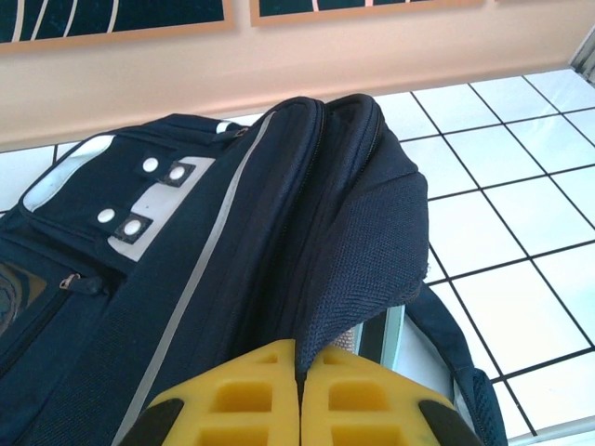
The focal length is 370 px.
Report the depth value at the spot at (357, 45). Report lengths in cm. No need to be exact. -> About 51 centimeters.
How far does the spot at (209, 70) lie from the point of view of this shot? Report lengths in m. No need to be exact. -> About 0.48 meters.
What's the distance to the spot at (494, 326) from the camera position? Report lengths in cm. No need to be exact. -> About 35 centimeters.
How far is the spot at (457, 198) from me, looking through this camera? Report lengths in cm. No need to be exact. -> About 44 centimeters.
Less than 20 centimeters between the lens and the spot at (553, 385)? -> No.
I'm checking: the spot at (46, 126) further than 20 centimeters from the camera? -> Yes.
